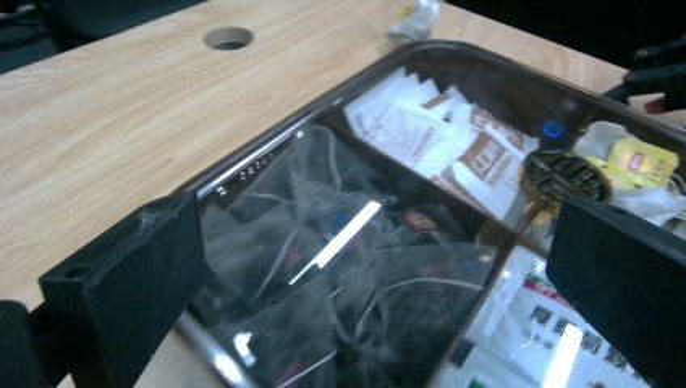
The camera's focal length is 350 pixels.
camera depth of pixel <368, 269>: 15 centimetres
depth reading for pixel <191, 337>: 12 centimetres
dist pixel <578, 364> to pixel <50, 84>: 41 centimetres
pixel <196, 23> / pixel <368, 269> distance: 35 centimetres
est. distance pixel <191, 337> to pixel <148, 18>: 82 centimetres
